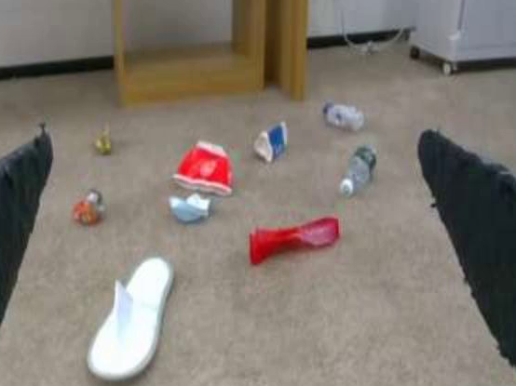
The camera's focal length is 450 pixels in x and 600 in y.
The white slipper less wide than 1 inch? no
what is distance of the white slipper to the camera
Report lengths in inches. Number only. 28.3
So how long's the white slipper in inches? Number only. 9.4
